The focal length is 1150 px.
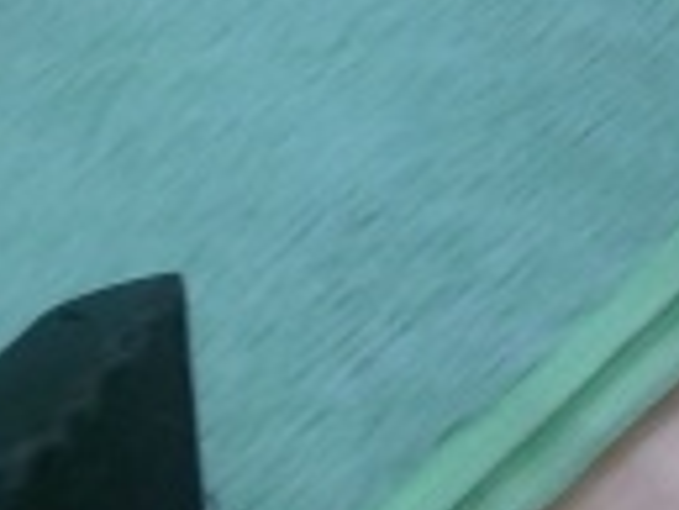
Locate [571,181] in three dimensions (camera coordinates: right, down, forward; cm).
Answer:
(3.0, -0.9, 14.2)

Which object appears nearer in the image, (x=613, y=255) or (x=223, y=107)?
(x=613, y=255)

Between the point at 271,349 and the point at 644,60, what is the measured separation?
0.202ft

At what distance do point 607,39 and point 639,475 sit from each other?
0.059m

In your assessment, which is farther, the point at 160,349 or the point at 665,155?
the point at 665,155

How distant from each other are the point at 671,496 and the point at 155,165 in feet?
0.260

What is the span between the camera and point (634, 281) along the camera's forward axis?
134mm

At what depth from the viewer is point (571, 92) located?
0.487ft

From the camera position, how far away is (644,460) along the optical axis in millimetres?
131

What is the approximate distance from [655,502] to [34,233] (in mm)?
87

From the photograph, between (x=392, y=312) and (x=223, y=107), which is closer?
(x=392, y=312)

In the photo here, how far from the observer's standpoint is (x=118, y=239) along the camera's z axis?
0.154m

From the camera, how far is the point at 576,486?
131mm

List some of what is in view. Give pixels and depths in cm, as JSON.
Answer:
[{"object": "towel", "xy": [276, 139], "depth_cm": 15.5}]

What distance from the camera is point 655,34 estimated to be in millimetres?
150

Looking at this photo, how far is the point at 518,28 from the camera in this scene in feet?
0.507

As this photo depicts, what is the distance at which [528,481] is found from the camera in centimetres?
12.8

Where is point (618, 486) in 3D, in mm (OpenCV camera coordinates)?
(33, 27, 130)
